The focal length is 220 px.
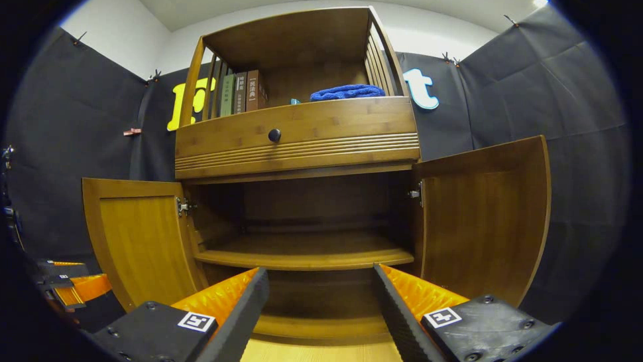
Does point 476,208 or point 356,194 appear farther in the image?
point 356,194

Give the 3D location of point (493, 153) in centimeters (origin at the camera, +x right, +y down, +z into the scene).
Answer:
(20.1, -3.4, 18.8)

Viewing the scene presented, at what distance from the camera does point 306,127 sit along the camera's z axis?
1.406 feet

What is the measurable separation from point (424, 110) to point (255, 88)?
2.908 feet

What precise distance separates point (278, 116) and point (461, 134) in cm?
110.6

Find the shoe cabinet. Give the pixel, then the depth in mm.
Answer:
(297, 128), 429 mm

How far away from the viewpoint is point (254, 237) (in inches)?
29.48

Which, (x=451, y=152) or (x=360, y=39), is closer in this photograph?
(x=360, y=39)

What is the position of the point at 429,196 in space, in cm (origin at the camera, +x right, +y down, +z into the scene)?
(20.8, 3.5, 37.3)

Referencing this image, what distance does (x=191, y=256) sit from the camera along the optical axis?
45.9 centimetres

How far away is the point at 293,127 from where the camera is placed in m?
0.430

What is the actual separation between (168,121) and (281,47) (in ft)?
2.437

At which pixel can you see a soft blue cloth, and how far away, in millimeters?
(347, 91), 521 millimeters

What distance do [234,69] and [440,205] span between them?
962mm

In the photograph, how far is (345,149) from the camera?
1.373 feet

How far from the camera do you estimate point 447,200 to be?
0.311 metres

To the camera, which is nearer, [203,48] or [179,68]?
[203,48]

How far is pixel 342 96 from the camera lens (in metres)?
0.520

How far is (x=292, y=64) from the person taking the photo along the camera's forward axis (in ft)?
2.730
